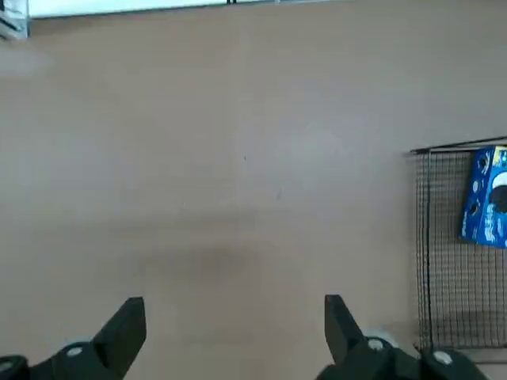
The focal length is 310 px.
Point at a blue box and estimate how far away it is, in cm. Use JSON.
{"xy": [485, 213], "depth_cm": 53.2}
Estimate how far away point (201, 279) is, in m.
0.62
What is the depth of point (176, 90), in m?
0.61
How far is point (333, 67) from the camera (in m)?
0.59
